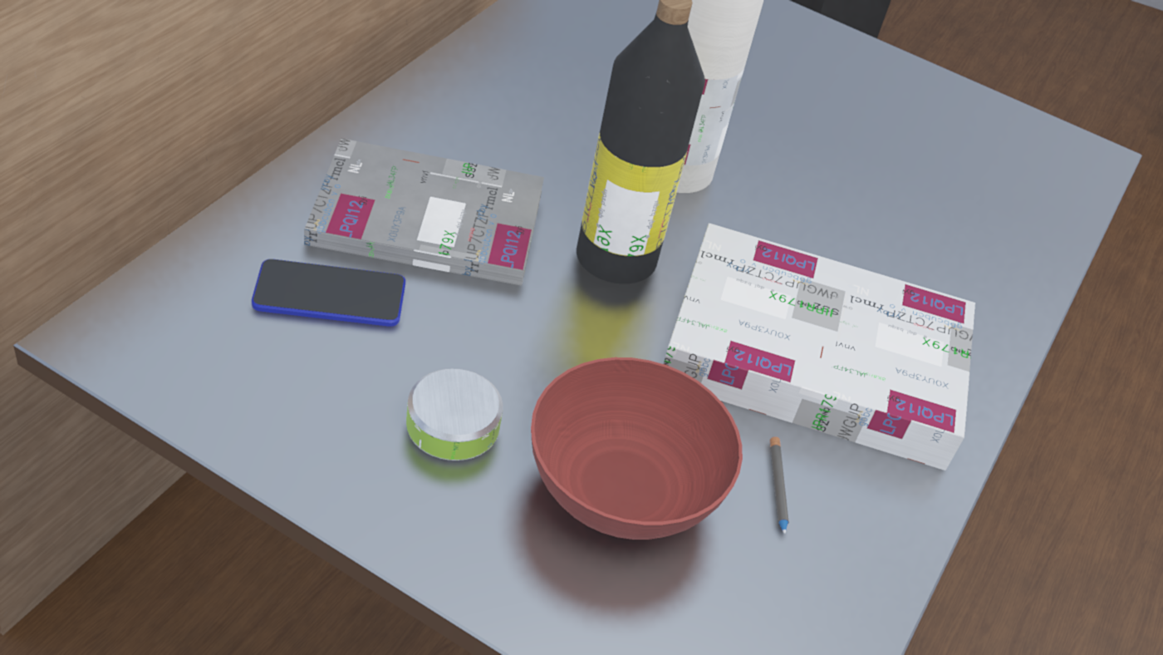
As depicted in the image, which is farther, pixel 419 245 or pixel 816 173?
pixel 816 173

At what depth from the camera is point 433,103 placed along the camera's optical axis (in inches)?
59.51

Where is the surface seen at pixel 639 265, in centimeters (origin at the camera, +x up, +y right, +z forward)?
(6.4, 5.9, 133.2)

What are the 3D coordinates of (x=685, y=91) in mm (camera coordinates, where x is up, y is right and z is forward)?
(216, 95, 1185)

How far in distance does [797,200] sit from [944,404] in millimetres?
357

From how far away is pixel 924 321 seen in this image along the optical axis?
1299 millimetres

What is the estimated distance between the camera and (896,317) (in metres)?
1.297

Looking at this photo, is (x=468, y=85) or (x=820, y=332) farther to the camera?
(x=468, y=85)

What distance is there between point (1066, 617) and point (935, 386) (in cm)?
86.3

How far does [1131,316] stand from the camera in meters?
2.424

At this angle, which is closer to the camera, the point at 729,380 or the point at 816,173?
the point at 729,380

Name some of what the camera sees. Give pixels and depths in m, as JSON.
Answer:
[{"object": "box", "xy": [826, 346], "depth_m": 1.253}, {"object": "can", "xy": [453, 414], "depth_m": 1.143}]

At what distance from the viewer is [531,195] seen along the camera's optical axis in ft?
4.560

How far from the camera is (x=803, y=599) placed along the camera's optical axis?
3.625 ft

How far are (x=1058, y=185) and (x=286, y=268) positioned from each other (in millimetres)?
937

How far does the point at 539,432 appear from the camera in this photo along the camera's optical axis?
1128 millimetres

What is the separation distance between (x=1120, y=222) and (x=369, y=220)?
1850mm

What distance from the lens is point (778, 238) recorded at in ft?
4.711
